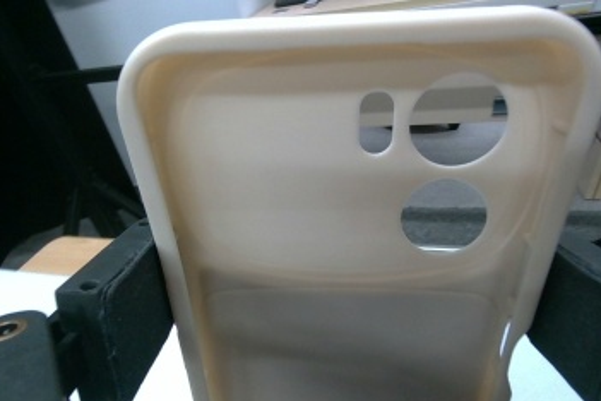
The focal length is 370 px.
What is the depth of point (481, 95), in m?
1.239
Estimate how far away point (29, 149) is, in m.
1.352
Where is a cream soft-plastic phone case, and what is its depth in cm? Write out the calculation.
Location: (357, 213)
Edges: (146, 209), (567, 209)
Size in pixels = 567 - 146 = 421 px
Actual size ≈ 7.8 cm
Distance from the camera = focal length * actual size / size in pixels = 370 * 7.8 / 421 = 6.9 cm
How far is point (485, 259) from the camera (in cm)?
7.5
